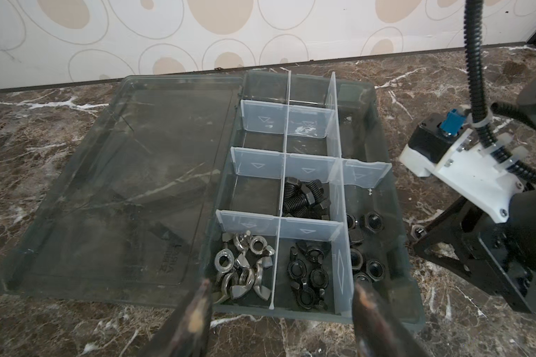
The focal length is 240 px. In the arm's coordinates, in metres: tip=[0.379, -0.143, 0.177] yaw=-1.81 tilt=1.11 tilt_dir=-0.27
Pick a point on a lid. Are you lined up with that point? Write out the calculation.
Lid: pixel (121, 187)
Where the gripper would land if lowered straight down: (271, 325)
Offset right in the image: about -0.191 m
Offset up in the image: about 0.135 m
Image right, in the arm's axes = (cos(yaw), sin(yaw)) = (cos(-1.81), sin(-1.81)) = (-0.237, -0.972)
Image up, in the arm's axes = (-sin(yaw), cos(yaw)) = (0.972, -0.237)
Move = offset right * image right + offset up * image up = -0.191 * (-0.237, -0.972) + 0.135 * (0.972, -0.237) = (0.176, 0.154) m
Target = tip + move = (0.379, -0.143) + (0.176, 0.154) = (0.555, 0.011) m
Distance to move = sqrt(0.176^2 + 0.154^2) = 0.234 m
Lined up (within 0.02 m)? 0.234 >= 0.02, so no
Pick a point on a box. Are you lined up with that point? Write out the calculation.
Box: pixel (311, 315)
Where the gripper would land if lowered straight down: (271, 325)
Offset right in the image: about 0.031 m
Offset up in the image: about 0.003 m
Image right, in the arm's axes = (cos(yaw), sin(yaw)) = (cos(-1.81), sin(-1.81)) = (-0.237, -0.972)
Image up, in the arm's axes = (-sin(yaw), cos(yaw)) = (0.972, -0.237)
Move = offset right * image right + offset up * image up = 0.031 * (-0.237, -0.972) + 0.003 * (0.972, -0.237) = (-0.004, -0.031) m
Target = tip + move = (0.379, -0.143) + (-0.004, -0.031) = (0.375, -0.174) m
Distance to move = sqrt((-0.004)^2 + (-0.031)^2) = 0.031 m
Lined up (within 0.02 m)? 0.031 >= 0.02, so no
